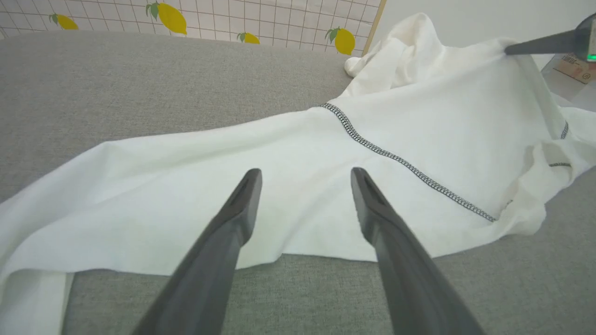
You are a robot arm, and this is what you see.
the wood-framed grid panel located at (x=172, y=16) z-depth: 729 millimetres.
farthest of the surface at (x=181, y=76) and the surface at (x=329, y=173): The surface at (x=181, y=76).
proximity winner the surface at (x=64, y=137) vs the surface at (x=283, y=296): The surface at (x=283, y=296).
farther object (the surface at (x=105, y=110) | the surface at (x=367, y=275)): The surface at (x=105, y=110).
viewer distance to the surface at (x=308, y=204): 173 millimetres.
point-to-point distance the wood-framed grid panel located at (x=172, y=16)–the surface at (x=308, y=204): 858 millimetres.
